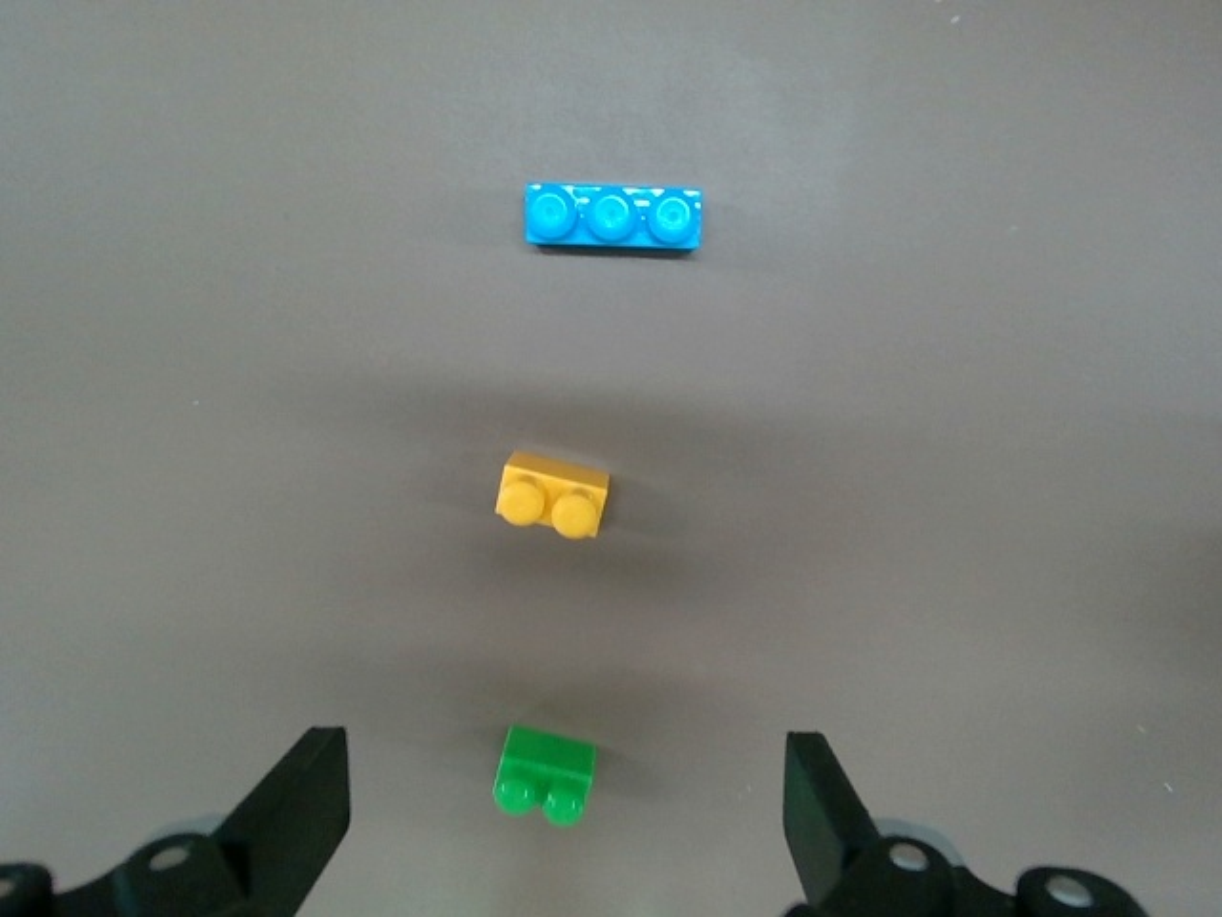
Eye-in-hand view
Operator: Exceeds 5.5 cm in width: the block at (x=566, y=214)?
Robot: no
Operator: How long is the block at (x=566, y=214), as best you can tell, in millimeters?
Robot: about 92 mm
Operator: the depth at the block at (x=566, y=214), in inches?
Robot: about 15.2 in
